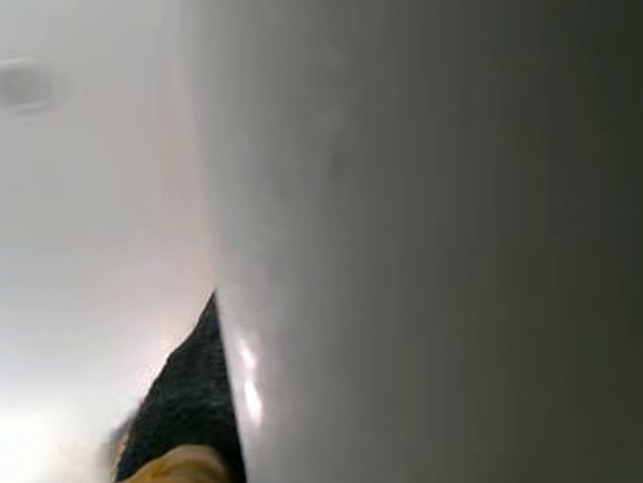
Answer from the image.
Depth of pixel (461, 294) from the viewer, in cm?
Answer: 6.0
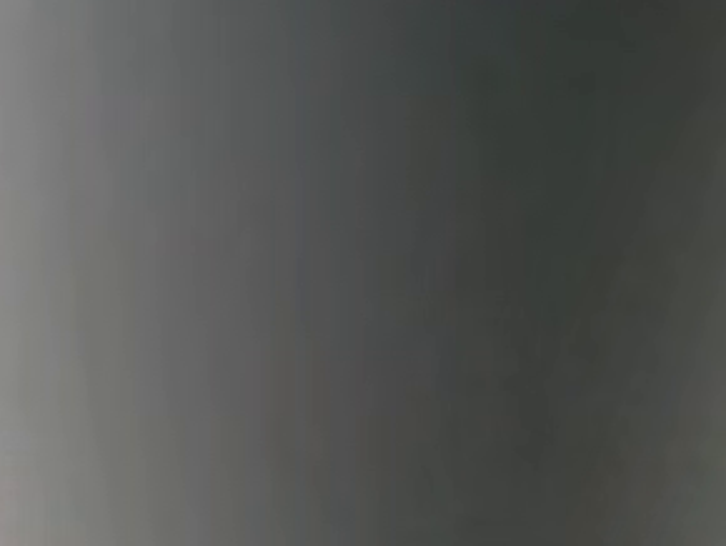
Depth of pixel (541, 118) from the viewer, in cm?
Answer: 4.6
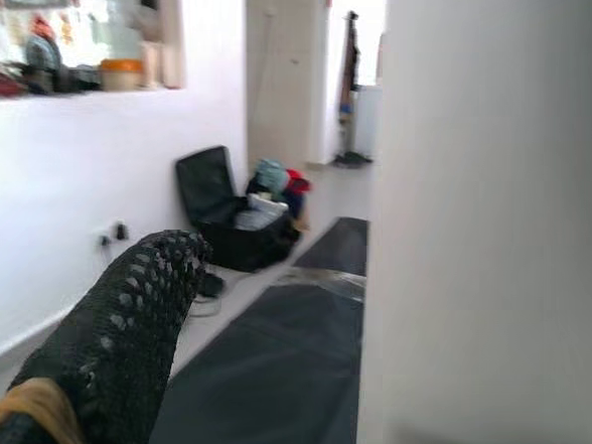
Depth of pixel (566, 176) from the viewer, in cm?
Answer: 6.4
